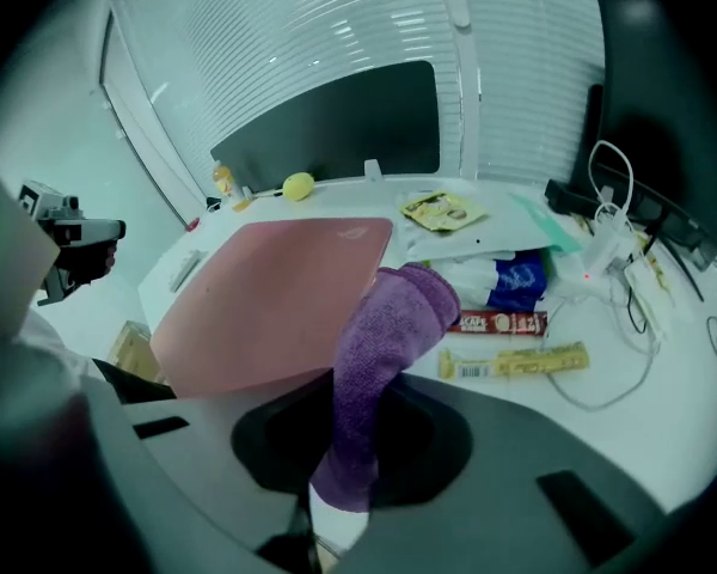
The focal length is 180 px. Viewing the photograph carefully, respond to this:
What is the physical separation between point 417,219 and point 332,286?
0.451 ft

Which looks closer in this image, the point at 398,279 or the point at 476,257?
the point at 398,279

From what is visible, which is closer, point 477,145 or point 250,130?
point 477,145

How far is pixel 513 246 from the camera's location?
149 millimetres

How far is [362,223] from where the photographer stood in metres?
0.312

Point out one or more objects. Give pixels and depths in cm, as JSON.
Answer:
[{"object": "cloth", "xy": [386, 333], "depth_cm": 8.9}]

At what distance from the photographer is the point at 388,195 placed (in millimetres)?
360

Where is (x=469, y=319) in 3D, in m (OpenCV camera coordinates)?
(0.106, 0.032, 0.158)

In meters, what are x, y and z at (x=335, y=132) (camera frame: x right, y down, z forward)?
(-0.055, -0.366, 0.348)

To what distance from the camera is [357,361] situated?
0.280 feet

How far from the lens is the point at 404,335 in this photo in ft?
0.291

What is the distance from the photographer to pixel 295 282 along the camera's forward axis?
0.256 meters

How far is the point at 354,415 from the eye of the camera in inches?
3.18

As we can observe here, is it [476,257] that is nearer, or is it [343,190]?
[476,257]

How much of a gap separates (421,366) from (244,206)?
745mm

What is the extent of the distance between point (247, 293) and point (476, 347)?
0.316 metres

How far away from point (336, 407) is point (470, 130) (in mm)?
484

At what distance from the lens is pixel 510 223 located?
0.166 meters
